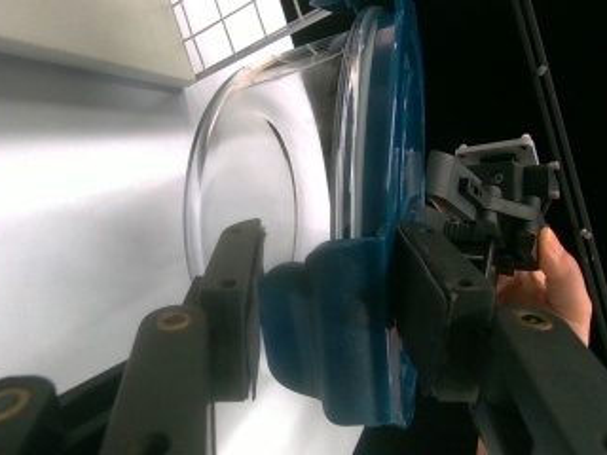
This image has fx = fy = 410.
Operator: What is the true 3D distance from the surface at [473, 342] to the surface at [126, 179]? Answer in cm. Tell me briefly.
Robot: The straight-line distance between the surface at [473, 342] and the surface at [126, 179] is 20.4cm.
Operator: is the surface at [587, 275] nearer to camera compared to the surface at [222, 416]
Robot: no
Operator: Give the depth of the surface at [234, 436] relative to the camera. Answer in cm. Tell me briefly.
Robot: The surface at [234, 436] is at a depth of 25.2cm.
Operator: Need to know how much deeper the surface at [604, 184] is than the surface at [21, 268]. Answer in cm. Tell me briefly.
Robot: Taking the surface at [21, 268] as the reference, the surface at [604, 184] is farther away by 82.9cm.
